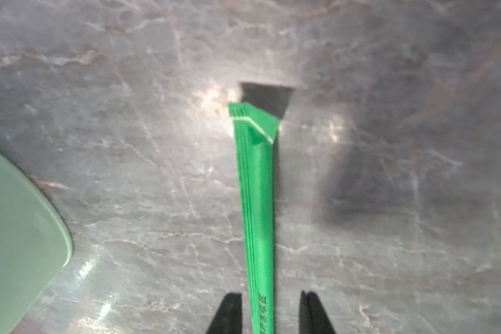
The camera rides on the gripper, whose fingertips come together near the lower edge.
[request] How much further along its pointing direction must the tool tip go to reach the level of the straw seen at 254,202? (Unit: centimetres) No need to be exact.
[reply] Approximately 2 centimetres.
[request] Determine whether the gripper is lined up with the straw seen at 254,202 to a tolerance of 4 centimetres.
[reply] Yep.
